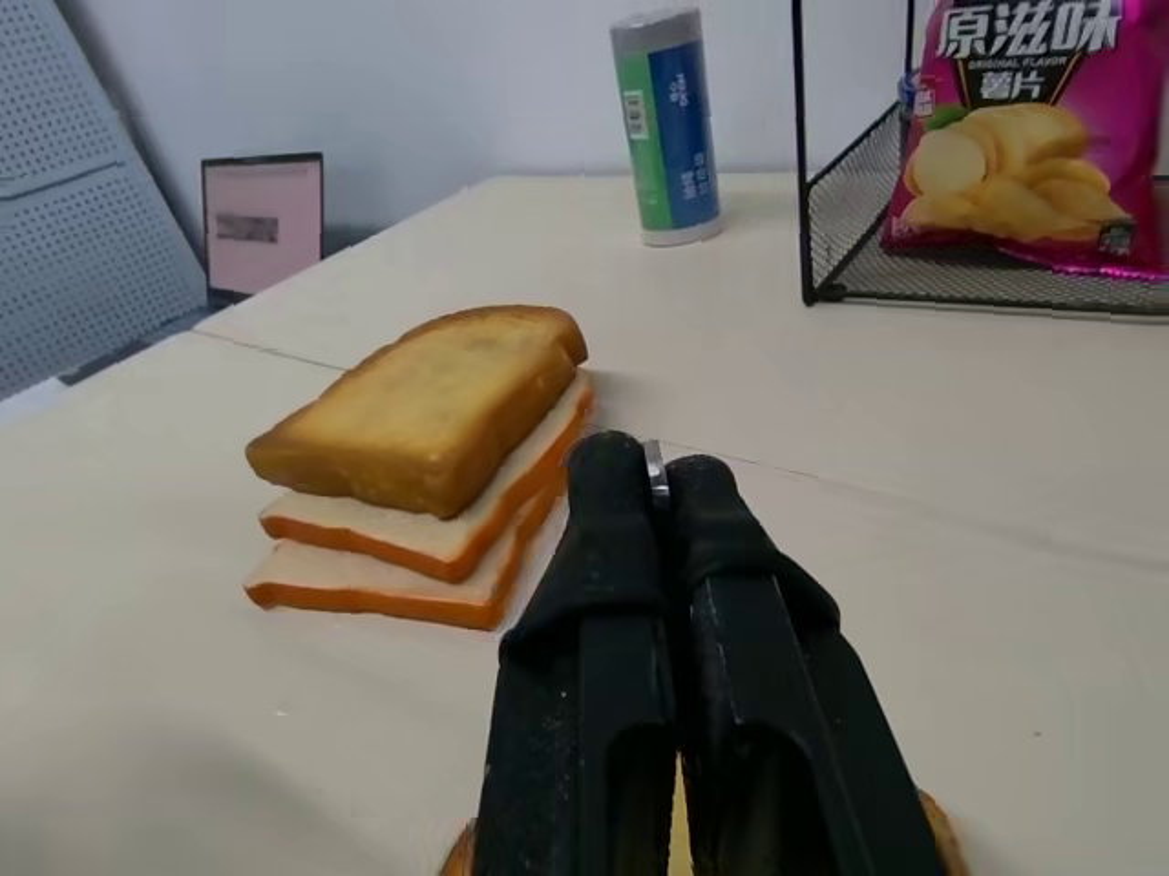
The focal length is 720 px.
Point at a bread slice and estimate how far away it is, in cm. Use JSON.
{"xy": [411, 433], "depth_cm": 28.4}
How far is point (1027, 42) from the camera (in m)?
0.322
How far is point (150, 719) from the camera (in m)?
0.249
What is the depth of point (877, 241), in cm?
44.9
